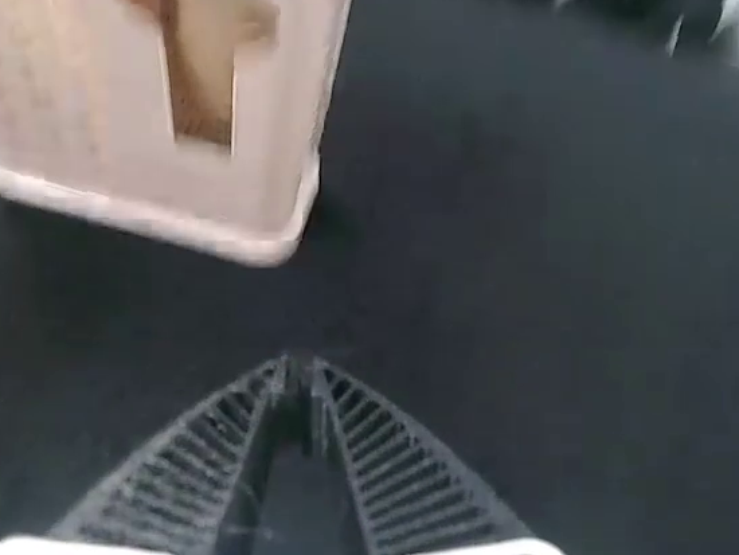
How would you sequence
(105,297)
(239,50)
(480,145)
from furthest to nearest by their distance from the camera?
(480,145) → (105,297) → (239,50)

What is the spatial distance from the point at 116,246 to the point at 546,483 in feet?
0.62

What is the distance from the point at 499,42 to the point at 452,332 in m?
0.18

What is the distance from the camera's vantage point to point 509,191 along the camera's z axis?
292 mm

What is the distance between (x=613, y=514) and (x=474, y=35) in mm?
249

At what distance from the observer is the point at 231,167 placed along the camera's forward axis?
22.8 centimetres

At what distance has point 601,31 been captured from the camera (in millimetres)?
361

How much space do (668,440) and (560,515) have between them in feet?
0.19

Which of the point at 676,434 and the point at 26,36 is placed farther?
the point at 676,434

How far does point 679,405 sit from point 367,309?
13.0 cm

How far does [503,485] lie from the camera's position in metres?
0.23

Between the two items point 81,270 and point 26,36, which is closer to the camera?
point 26,36

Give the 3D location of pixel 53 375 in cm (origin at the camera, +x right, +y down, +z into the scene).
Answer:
(-11.4, 3.5, 21.5)

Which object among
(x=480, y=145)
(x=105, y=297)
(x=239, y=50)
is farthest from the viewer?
(x=480, y=145)

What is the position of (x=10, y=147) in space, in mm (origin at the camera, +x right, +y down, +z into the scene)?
(-144, -52, 238)

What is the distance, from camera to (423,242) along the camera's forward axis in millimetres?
270

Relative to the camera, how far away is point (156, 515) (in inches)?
3.27

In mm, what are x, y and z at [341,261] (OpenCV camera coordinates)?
(-12, -7, 258)

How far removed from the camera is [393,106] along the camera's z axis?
30.7 centimetres

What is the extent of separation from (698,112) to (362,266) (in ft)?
0.70

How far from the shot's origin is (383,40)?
32.9cm

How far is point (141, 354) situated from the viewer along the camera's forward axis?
224mm

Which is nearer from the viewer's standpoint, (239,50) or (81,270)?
(239,50)
